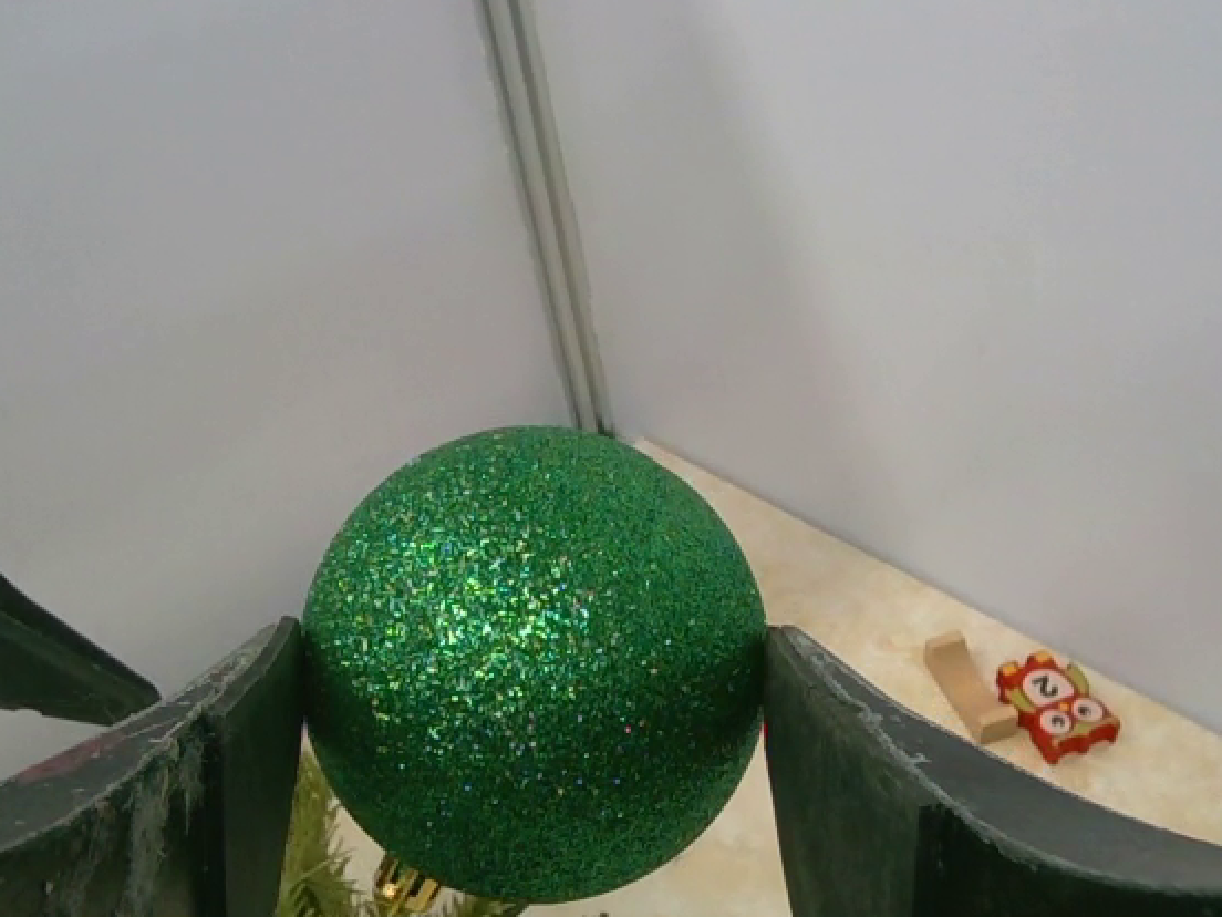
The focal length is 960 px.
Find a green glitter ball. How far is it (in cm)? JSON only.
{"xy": [534, 616], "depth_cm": 12.5}
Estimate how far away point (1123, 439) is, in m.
0.545
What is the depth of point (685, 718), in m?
0.129
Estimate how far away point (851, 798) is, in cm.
9.9
